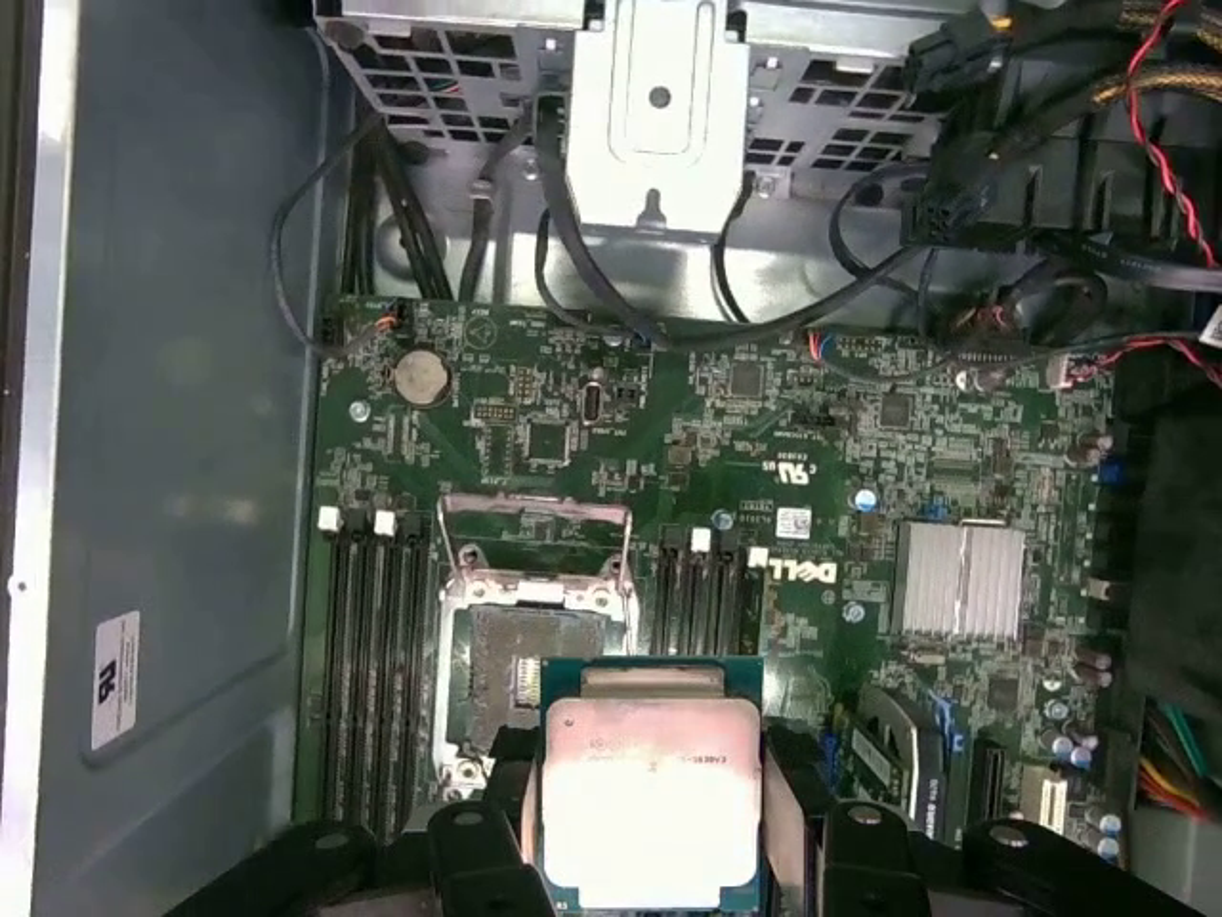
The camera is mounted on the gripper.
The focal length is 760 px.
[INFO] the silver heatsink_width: 5cm
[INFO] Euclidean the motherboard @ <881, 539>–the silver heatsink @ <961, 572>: 3cm
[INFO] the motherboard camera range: 29cm
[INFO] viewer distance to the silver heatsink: 28cm
